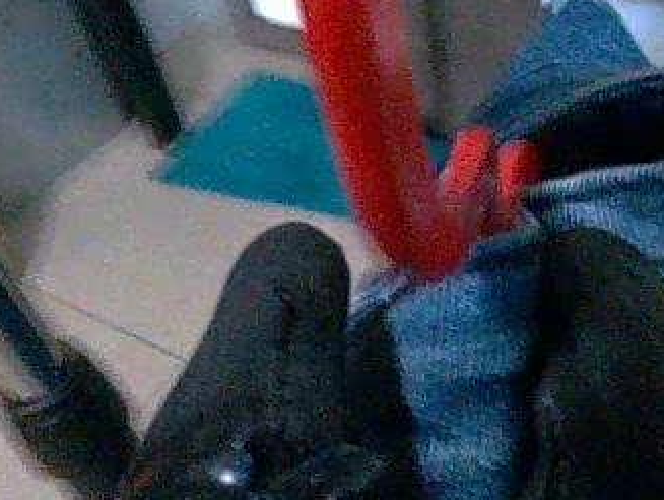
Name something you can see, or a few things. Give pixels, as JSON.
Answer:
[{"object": "red hanger", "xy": [350, 29]}]

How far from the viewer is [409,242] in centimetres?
7.3

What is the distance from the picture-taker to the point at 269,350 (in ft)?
0.234

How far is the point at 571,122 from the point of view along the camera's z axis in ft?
0.343

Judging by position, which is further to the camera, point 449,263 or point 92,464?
point 92,464

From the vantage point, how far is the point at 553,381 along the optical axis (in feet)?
0.262

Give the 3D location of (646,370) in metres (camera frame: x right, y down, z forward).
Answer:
(0.027, 0.010, 0.070)

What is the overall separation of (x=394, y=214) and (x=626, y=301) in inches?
1.02

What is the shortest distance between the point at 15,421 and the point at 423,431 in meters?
0.165

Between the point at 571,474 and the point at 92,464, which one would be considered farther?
the point at 92,464

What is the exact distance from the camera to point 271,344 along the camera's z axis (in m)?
0.072

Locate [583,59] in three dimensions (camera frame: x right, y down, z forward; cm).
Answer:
(4.1, -3.1, 12.8)

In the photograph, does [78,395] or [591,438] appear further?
[78,395]

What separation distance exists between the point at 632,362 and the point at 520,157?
0.037 meters

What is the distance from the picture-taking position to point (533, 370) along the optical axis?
8.8cm

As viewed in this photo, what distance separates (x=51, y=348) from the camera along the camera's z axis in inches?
8.73

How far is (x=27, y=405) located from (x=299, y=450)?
0.179 meters

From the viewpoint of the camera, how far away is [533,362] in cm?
8.8
